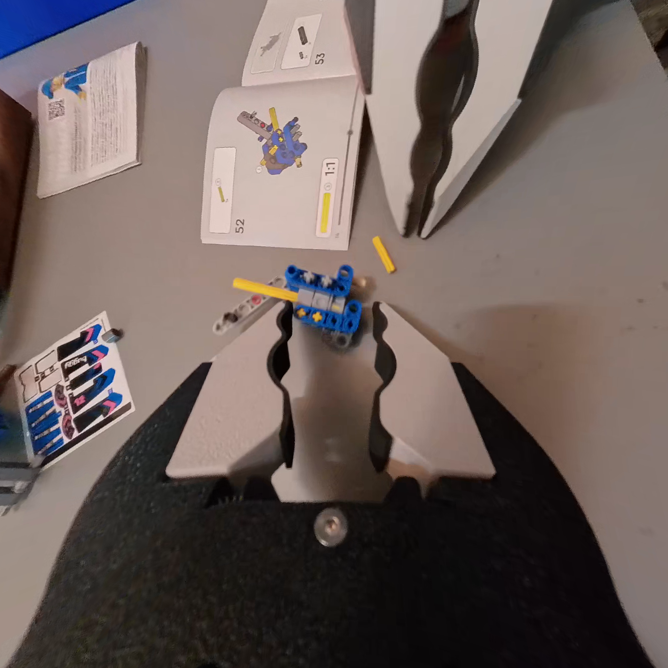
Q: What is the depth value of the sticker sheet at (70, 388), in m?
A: Around 0.190 m
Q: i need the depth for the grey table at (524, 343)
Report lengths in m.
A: Around 0.136 m
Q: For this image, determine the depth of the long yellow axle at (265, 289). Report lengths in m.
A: Around 0.142 m
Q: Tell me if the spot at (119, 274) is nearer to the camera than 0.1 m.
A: No
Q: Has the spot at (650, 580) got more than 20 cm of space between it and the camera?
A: No
